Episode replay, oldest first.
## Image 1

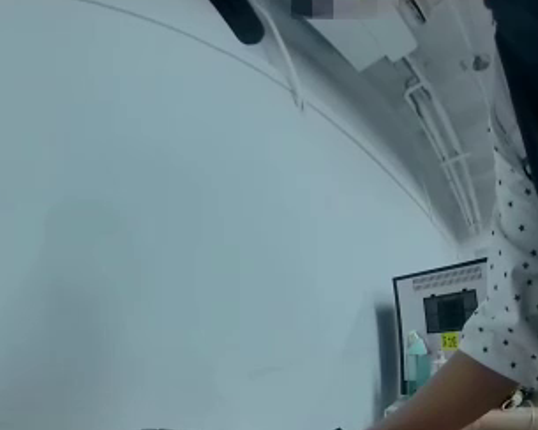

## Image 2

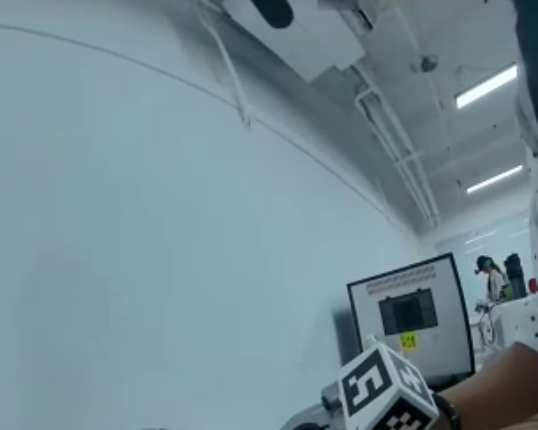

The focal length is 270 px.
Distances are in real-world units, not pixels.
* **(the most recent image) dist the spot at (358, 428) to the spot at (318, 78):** 3409 mm
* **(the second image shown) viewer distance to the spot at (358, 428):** 199 mm
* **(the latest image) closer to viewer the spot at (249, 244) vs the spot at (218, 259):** the spot at (218, 259)
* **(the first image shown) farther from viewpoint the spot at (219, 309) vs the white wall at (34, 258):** the spot at (219, 309)
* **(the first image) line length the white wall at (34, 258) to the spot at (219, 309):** 395 mm
